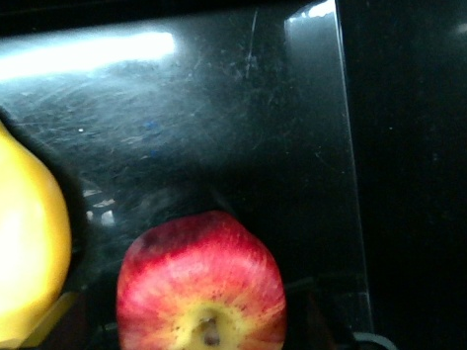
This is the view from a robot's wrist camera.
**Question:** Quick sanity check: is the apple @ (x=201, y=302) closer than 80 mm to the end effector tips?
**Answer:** yes

